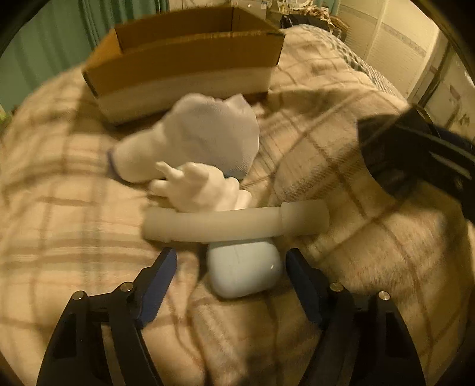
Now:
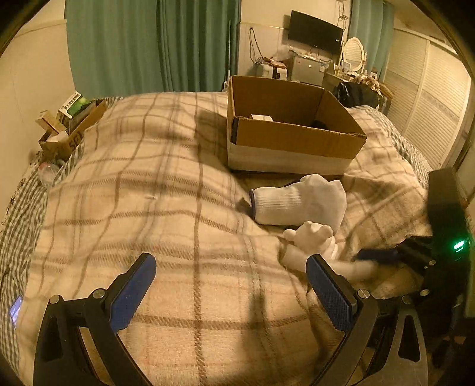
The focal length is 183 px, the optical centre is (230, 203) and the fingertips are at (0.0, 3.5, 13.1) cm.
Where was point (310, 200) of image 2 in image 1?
[180, 134]
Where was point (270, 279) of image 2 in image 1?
[116, 265]
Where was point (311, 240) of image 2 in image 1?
[178, 191]
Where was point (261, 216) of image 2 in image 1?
[126, 174]
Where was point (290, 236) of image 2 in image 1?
[161, 191]
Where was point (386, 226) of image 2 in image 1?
[334, 145]
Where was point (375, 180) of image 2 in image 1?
[311, 90]
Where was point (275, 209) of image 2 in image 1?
[137, 161]
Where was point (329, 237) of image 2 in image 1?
[208, 181]
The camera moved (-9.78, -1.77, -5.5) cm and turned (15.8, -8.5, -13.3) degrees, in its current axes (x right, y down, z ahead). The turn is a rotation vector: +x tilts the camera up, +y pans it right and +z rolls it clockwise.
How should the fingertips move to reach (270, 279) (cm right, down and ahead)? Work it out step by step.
In image 1: (116, 265)
Lens distortion: too large to triangulate
Depth: about 14.0 cm
Right of the camera: about 3.3 cm
Down from the camera: about 6.3 cm
Offset = (right, down, depth) - fingertips = (3.3, 6.3, 14.0) - (0.0, 3.5, 13.1) = (3.3, 2.8, 0.9) cm
Would the fingertips close on that exact spot? no
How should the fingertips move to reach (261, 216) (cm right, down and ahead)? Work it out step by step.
In image 1: (126, 174)
Lens distortion: too large to triangulate
Depth: about 20.4 cm
Right of the camera = (x - centre x) * depth / focal length = (261 - 230) * 20.4 / 183 = 3.5 cm
Down from the camera = (y - centre y) * depth / focal length = (216 - 203) * 20.4 / 183 = 1.4 cm
Offset = (right, down, depth) - fingertips = (3.5, 1.4, 20.4) - (0.0, 3.5, 13.1) = (3.5, -2.1, 7.3) cm
Would the fingertips close on that exact spot? no
